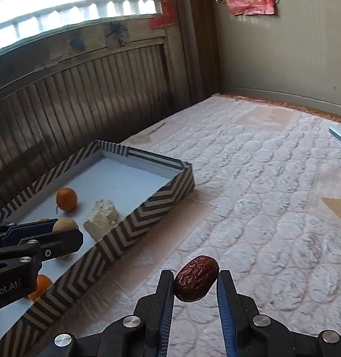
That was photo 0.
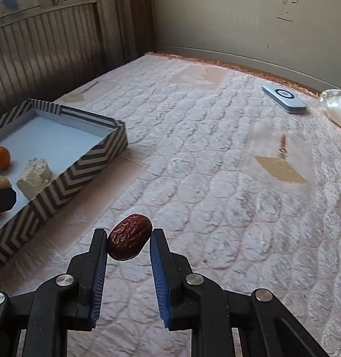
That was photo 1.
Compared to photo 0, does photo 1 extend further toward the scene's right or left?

right

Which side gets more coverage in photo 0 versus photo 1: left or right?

left

